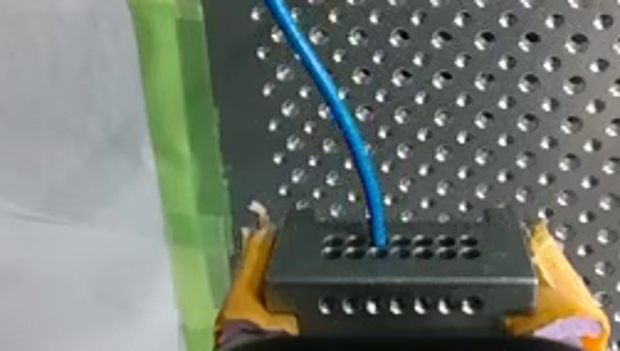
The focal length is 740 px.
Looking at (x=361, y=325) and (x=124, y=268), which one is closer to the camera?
(x=361, y=325)

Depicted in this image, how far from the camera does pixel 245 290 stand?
0.121 metres

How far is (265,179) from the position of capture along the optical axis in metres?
0.411

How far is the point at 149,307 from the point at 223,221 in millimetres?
104

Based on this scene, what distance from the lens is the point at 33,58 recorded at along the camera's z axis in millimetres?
432

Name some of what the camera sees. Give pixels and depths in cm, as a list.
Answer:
- connector (401, 263): 11.5 cm

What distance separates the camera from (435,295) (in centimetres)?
11.1

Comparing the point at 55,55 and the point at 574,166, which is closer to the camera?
the point at 574,166

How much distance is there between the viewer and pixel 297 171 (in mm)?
403

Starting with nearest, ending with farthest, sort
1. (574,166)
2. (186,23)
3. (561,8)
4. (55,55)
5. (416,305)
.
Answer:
(416,305), (561,8), (574,166), (186,23), (55,55)

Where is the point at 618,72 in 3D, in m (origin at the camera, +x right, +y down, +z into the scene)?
(0.135, -0.045, 0.313)

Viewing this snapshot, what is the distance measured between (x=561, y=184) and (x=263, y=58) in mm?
160

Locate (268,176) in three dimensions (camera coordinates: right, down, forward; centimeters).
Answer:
(-2.3, 0.1, 41.0)

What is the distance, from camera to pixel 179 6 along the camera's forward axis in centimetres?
37.4

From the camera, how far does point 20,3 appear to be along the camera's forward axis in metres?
0.414

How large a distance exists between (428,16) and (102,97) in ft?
0.641

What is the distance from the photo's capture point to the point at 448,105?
1.148ft

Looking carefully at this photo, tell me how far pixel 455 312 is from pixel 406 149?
0.872 feet
